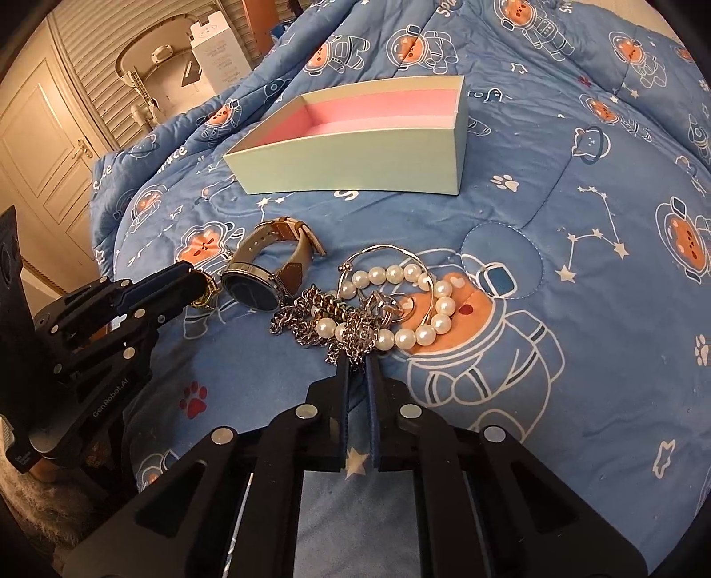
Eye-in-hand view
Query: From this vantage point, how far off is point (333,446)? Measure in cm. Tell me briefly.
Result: Relative to the camera, point (333,446) sits at a depth of 6.7 cm.
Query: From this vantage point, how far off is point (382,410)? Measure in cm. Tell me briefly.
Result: Relative to the camera, point (382,410) sits at a depth of 8.1 cm.
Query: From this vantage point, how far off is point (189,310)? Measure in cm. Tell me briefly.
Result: Relative to the camera, point (189,310) sits at a depth of 16.8 cm.
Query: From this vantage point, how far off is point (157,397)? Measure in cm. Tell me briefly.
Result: Relative to the camera, point (157,397) sits at a depth of 12.8 cm.
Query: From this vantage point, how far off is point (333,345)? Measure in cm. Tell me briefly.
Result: Relative to the camera, point (333,345) sits at a depth of 13.0 cm.
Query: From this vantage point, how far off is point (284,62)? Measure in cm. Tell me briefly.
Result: Relative to the camera, point (284,62) sits at a depth of 33.7 cm.
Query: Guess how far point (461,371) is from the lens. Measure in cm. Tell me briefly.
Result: The camera is separated from point (461,371) by 10.8 cm.
